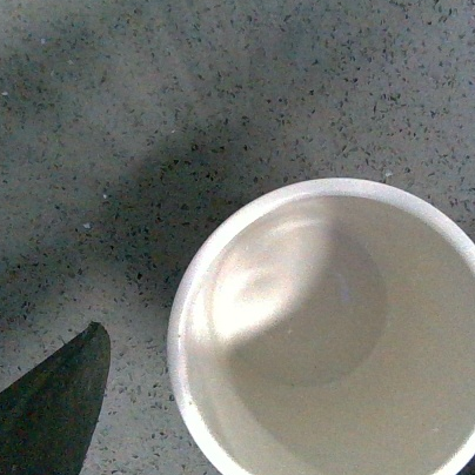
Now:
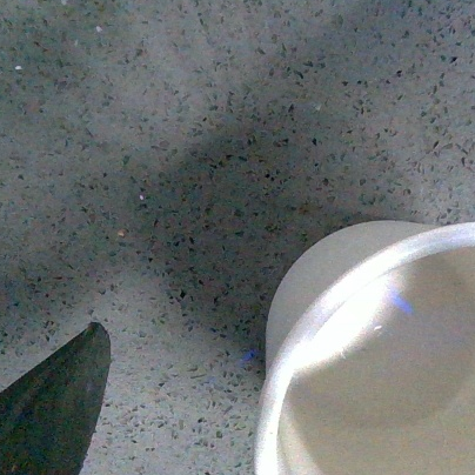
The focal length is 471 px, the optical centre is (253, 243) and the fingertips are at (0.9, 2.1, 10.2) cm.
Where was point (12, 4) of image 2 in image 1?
[1, 43]
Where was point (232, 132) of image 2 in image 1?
[178, 141]
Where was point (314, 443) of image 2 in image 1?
[255, 402]
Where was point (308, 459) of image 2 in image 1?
[250, 415]
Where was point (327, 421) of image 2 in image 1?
[264, 382]
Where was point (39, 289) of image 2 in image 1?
[18, 275]
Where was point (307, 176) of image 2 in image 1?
[240, 176]
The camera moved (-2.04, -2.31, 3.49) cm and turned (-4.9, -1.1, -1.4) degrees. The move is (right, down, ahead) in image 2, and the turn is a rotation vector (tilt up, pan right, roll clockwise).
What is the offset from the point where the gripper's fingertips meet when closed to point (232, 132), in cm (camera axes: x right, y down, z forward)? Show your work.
Same point in image 1: (178, 141)
Lens distortion: small
With the camera's turn undone = (178, 141) rotated by (4.9, 1.1, 1.4) degrees = (189, 97)
Parallax in x = 189 − 232 = -43 px
Pixels from centre = 189 − 253 = -64 px
Depth = (focal length × move right − pixels from centre × move ahead) ÷ parallax = (471 × (-2.04) − (-64) × 3.49) ÷ (-43) = (-960.84 − (-223.36)) ÷ (-43) = -737.48 ÷ (-43) = 17.2 cm
Right of the camera = (x − centre x) × depth ÷ focal length = (232 − 253) × 17.2 ÷ 471 = -0.8 cm
Down from the camera = (y − centre y) × depth ÷ focal length = (132 − 243) × 17.2 ÷ 471 = -4.1 cm
From the fingertips = (right, down, depth) − fingertips = (-0.8, -4.1, 17.2) − (0.9, 2.1, 10.2) = (-1.7, -6.2, 7.0) cm
Would the fingertips close on that exact spot? no
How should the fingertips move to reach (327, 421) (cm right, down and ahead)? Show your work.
Same point in image 1: (264, 382)
Lens distortion: small
With the camera's turn undone = (264, 382) rotated by (4.9, 1.1, 1.4) degrees = (270, 340)
Parallax in y = 340 − 421 = -81 px
Pixels from centre = 340 − 243 = 97 px
Depth = (focal length × move down − pixels from centre × move ahead) ÷ parallax = (471 × (-2.31) − 97 × 3.49) ÷ (-81) = (-1088.01 − 338.53) ÷ (-81) = -1426.54 ÷ (-81) = 17.6 cm
Right of the camera = (x − centre x) × depth ÷ focal length = (327 − 253) × 17.6 ÷ 471 = 2.8 cm
Down from the camera = (y − centre y) × depth ÷ focal length = (421 − 243) × 17.6 ÷ 471 = 6.7 cm
From the fingertips = (right, down, depth) − fingertips = (2.8, 6.7, 17.6) − (0.9, 2.1, 10.2) = (1.9, 4.6, 7.4) cm
Would the fingertips close on that exact spot? no
